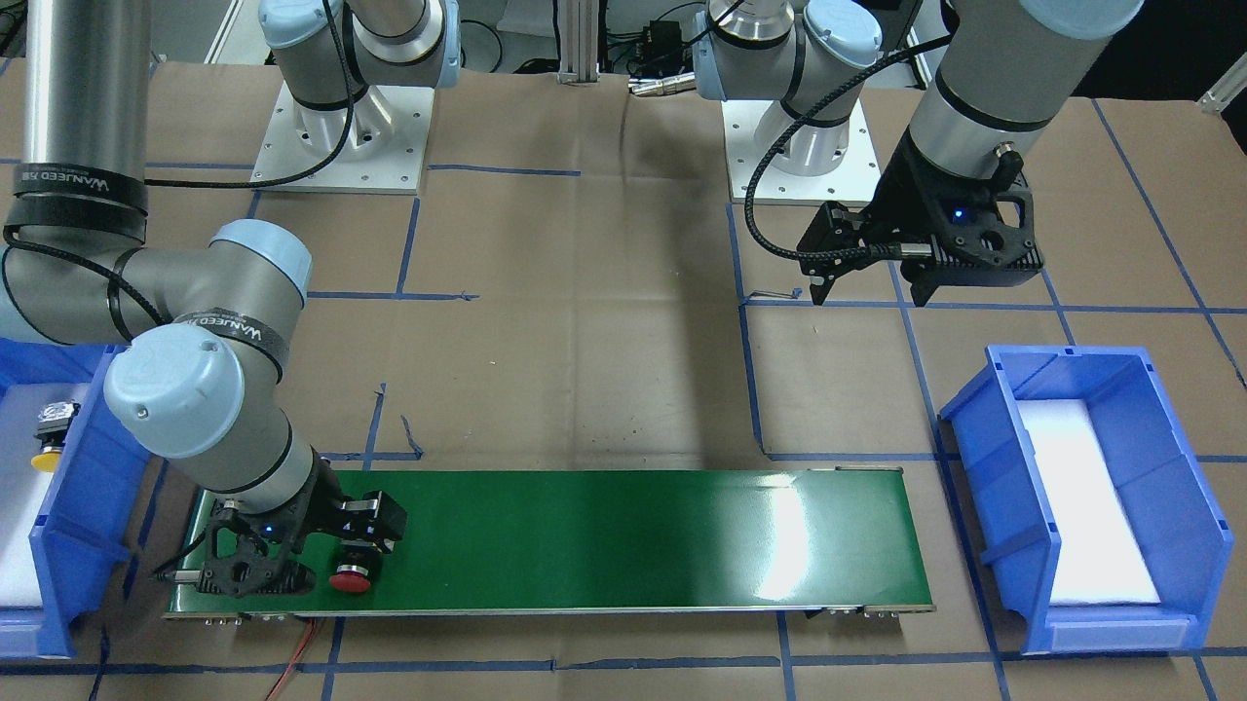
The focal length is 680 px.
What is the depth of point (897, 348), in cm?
95.8
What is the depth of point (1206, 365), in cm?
97.0
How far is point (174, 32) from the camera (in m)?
2.483
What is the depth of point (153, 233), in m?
0.993
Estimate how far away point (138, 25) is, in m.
0.531
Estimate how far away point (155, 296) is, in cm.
48.6
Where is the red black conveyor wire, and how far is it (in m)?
(310, 624), 0.734 m
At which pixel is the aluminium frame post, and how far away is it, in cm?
(580, 19), 108.9 cm
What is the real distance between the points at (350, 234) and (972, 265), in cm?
87.1
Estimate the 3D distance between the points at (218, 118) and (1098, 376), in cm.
135.4
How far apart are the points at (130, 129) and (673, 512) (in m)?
0.605
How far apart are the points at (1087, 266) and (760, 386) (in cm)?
57.6
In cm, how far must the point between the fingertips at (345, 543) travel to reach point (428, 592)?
9.7
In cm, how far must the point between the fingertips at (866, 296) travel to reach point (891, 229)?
10.1
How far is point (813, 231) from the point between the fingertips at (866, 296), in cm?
10.3
